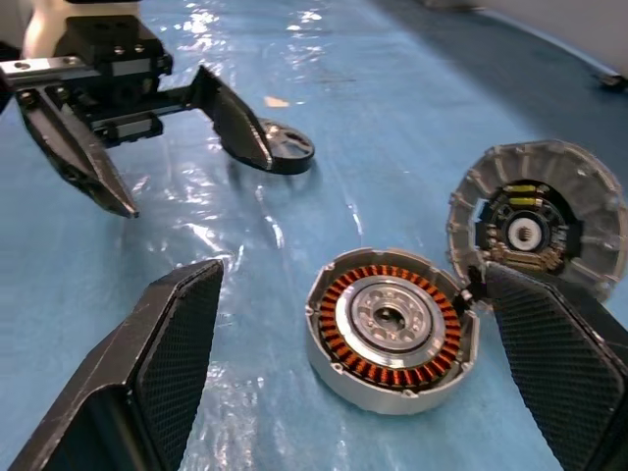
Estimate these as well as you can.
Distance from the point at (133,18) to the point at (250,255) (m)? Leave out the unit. 0.156
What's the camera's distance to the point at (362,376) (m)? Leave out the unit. 0.183
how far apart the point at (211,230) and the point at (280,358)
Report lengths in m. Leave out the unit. 0.115
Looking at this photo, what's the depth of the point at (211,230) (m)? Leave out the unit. 0.284
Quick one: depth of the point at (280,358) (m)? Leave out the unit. 0.214
